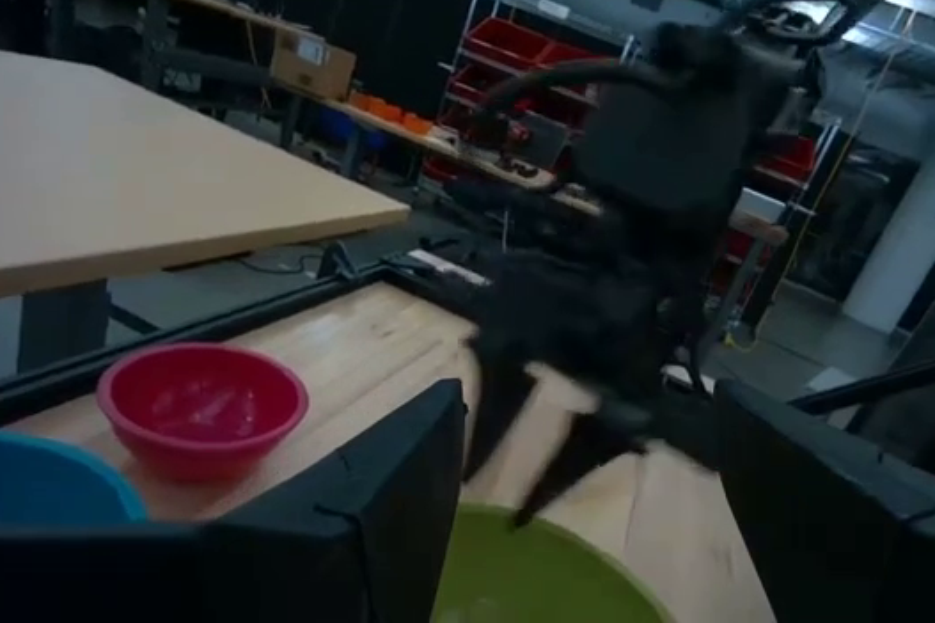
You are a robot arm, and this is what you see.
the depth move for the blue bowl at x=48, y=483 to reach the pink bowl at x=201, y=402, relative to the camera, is farther
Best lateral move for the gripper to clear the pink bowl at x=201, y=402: right.
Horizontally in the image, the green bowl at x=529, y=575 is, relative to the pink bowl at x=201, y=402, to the right.
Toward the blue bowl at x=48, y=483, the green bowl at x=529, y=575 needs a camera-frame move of 22.8 cm to the left, 6.5 cm up and 4.6 cm back.
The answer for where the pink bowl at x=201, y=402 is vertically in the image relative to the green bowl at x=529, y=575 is up.
